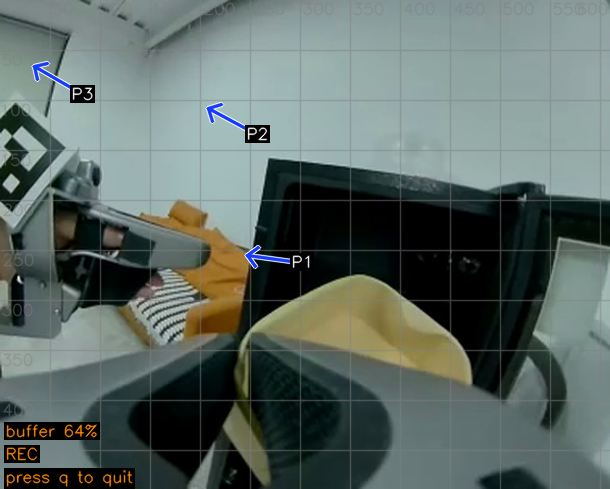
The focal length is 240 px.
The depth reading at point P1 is 1.35 m.
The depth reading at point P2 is 1.59 m.
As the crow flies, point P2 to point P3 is 2.15 m.
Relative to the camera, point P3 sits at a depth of 1.07 m.
